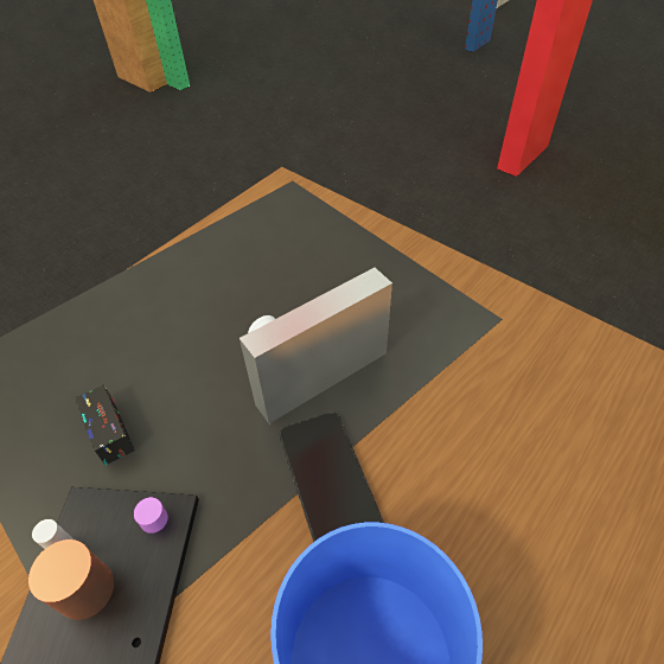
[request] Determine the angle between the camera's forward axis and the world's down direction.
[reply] 40 degrees
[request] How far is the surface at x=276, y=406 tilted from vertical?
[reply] 0 degrees
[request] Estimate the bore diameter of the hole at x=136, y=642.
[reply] 0.8 cm
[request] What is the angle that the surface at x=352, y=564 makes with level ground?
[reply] 90 degrees
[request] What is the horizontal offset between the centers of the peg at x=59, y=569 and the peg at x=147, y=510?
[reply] 7.8 cm
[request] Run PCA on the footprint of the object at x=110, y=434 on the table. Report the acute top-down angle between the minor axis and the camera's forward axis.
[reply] 58 degrees
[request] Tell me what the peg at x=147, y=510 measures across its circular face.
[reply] 2.6 cm
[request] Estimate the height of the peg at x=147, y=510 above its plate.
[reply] 2.1 cm
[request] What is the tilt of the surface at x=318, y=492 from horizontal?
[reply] 0 degrees
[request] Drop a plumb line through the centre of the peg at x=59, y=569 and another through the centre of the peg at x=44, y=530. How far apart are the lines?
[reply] 4.7 cm
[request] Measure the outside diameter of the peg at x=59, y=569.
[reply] 4.8 cm
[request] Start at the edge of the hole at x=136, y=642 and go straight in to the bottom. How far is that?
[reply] 0.8 cm
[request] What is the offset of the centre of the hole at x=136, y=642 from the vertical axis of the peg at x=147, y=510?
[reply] 10.3 cm
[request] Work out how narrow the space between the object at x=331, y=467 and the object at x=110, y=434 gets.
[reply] 15.2 cm
